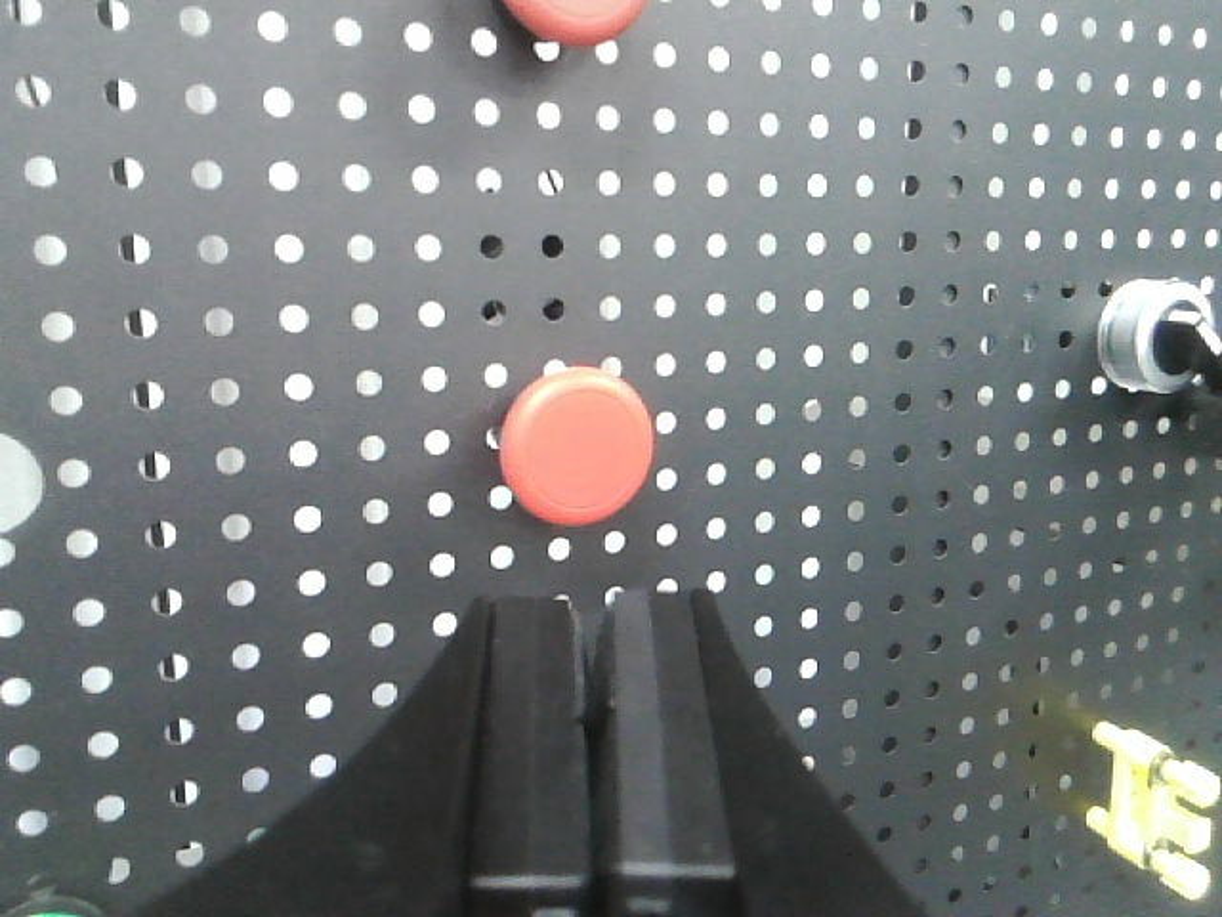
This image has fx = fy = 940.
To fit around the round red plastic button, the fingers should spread 39 millimeters.
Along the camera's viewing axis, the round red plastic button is 227 millimeters out.
